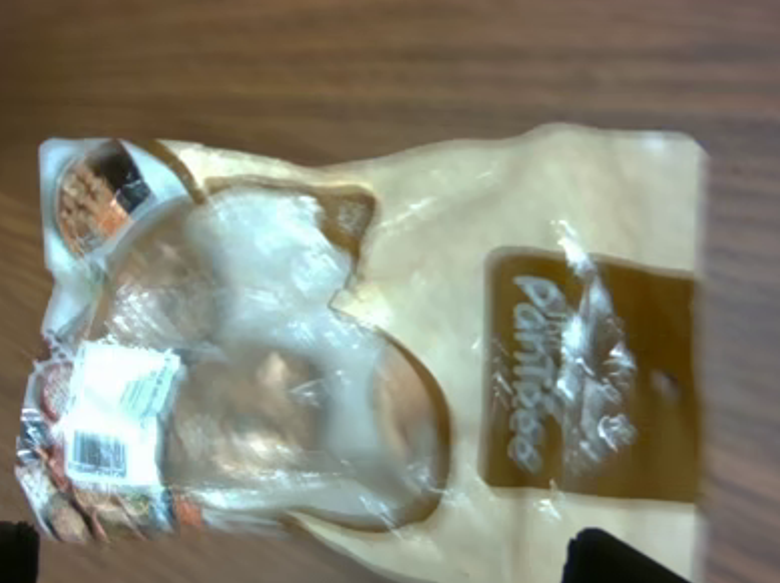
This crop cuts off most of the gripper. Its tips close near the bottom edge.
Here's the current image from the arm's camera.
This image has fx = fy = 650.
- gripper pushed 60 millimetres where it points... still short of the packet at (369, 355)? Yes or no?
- yes
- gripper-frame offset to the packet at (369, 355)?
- right: 2.3 centimetres / down: 3.5 centimetres / forward: 13.1 centimetres
